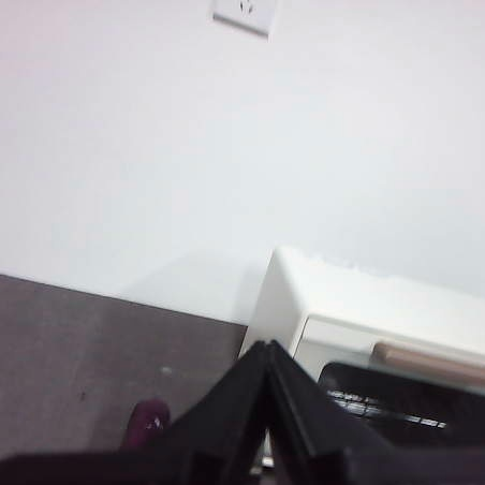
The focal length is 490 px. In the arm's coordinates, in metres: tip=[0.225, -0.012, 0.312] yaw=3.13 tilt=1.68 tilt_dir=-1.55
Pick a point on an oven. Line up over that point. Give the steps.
Oven: pixel (419, 370)
Going straight down, the gripper lands: below the picture
Offset right in the picture ≈ 0.183 m
Offset up in the picture ≈ 0.306 m
Picture right, in the arm's axes = (cos(yaw), sin(yaw)) = (cos(3.13), sin(3.13)) = (-1.000, 0.012)
Picture up, in the arm's axes = (-sin(yaw), cos(yaw)) = (-0.012, -1.000)
Move = offset right · picture right + offset up · picture up = 0.183 · (-1.000, 0.012) + 0.306 · (-0.012, -1.000) = (-0.187, -0.304) m
Target = tip + move = (0.225, -0.012) + (-0.187, -0.304) = (0.038, -0.316) m
Distance to move = √((-0.187)² + (-0.304)²) = 0.357 m
Lined up to begin with (within 0.02 m)? 0.357 ≥ 0.02, so no
